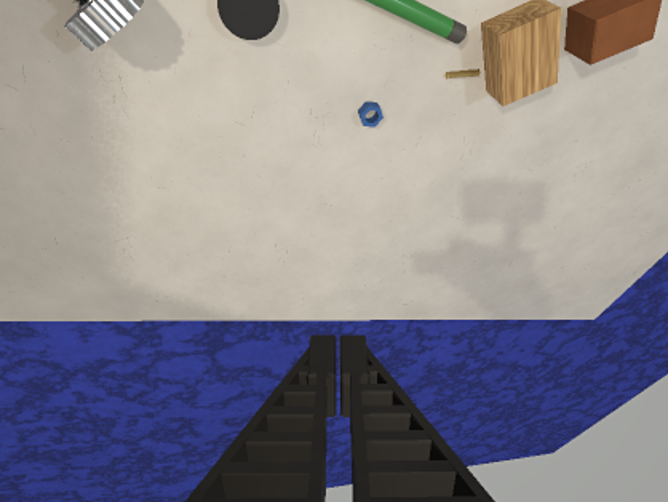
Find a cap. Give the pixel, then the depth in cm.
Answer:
(248,3), 28.7 cm

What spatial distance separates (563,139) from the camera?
451 mm

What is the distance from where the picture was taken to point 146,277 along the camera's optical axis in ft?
1.514

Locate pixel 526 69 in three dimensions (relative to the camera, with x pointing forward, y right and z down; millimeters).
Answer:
(346, 162, -153)

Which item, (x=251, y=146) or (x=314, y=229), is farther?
(x=314, y=229)

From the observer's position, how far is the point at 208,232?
0.436 metres

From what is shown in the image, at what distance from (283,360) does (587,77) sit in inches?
88.12

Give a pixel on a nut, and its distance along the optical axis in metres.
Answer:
(374, 117), 0.379 metres

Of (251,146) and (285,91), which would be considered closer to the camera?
(285,91)

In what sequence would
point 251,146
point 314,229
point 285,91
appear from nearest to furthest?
point 285,91 < point 251,146 < point 314,229

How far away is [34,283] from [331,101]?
357 millimetres

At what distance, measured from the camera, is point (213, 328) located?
6.807 ft

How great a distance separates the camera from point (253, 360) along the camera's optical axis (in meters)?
2.351

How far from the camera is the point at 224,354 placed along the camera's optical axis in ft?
7.375

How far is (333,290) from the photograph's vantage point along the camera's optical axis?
548 millimetres

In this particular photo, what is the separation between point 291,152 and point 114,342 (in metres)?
1.961

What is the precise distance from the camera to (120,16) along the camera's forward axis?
25.1cm

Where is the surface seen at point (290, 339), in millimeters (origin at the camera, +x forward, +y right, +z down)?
(2287, -244, 485)

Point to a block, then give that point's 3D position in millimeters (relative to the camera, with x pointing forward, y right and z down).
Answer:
[521, 50], at (333, 152, -163)

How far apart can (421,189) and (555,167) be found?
0.538ft
